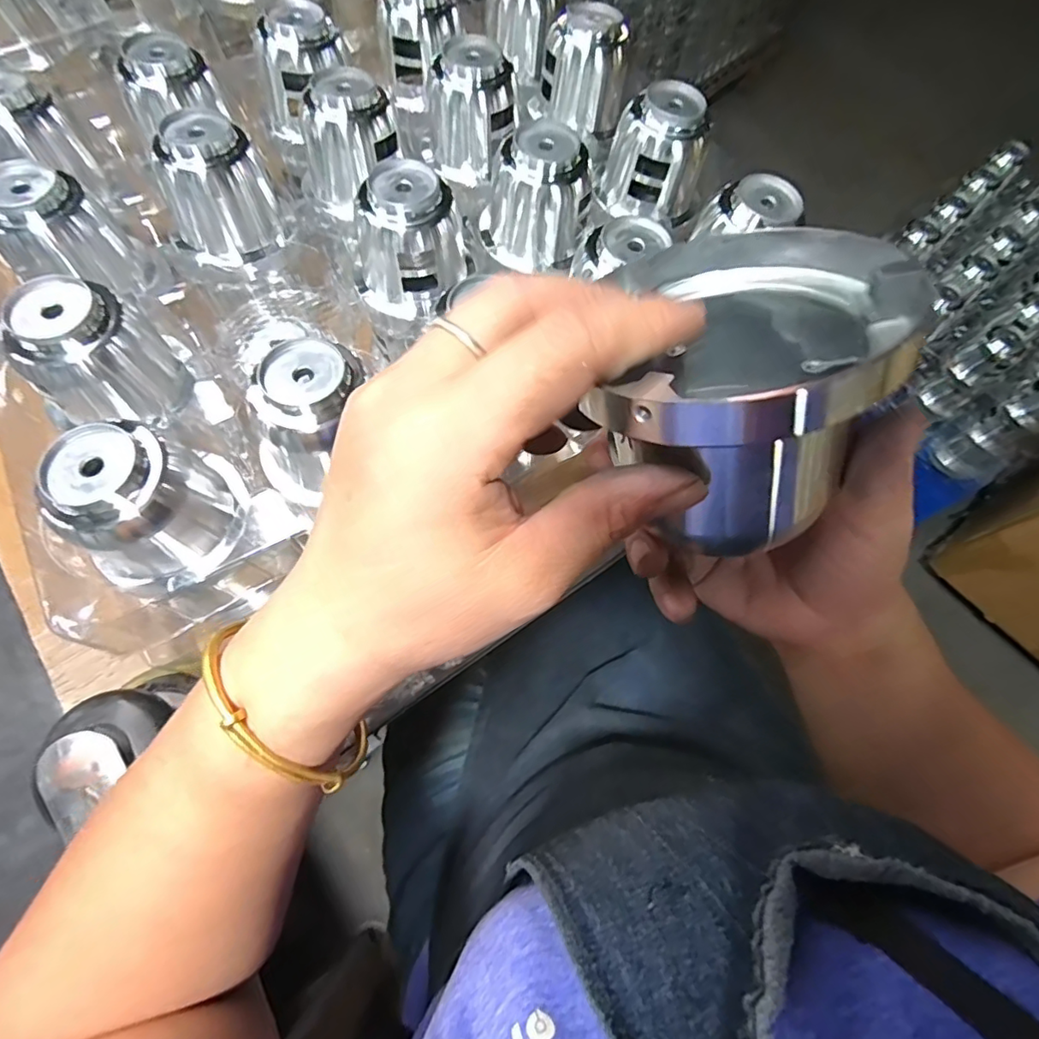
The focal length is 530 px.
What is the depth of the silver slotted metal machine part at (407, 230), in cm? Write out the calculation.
Edges: (410, 158), (410, 322)
Physical span ~ 11.3 cm
Span in the image = 322 - 158 = 164 px
Distance = focal length * physical span / span in the image = 530 * 11.3 / 164 = 36.5 cm
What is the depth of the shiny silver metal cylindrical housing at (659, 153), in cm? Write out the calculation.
Edges: (671, 79), (640, 216)
Physical span ~ 11.0 cm
Span in the image = sqrt((671 - 640)**2 + (216 - 79)**2) = 140 px
Distance = focal length * physical span / span in the image = 530 * 11.0 / 140 = 41.6 cm
